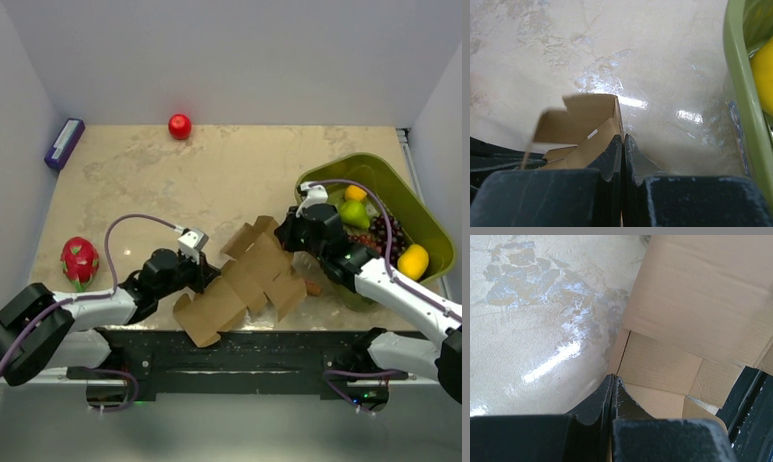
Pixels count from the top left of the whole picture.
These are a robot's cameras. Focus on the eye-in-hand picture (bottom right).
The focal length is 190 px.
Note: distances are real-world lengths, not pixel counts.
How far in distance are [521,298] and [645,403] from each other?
0.17 m

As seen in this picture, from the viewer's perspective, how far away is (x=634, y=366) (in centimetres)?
19.7

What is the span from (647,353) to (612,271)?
0.12m

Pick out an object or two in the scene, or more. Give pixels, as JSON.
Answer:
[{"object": "paper box", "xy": [698, 295]}]

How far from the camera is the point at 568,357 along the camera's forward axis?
0.19 metres

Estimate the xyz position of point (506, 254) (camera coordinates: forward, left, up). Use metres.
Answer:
(0.196, 0.126, 0.102)

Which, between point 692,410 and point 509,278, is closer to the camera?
point 509,278

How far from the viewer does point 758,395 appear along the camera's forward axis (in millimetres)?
289

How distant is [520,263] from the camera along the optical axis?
199 mm

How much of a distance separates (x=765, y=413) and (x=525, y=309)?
0.36m

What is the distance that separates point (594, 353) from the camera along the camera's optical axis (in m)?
0.20

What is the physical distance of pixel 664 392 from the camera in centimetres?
21.6

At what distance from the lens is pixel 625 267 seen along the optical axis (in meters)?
0.26

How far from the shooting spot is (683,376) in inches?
8.53

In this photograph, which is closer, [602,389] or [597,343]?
[602,389]

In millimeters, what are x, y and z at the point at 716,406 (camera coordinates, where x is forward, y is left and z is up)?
(226, -113, -70)

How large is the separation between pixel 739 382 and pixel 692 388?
115 mm

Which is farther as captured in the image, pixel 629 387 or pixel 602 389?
pixel 629 387
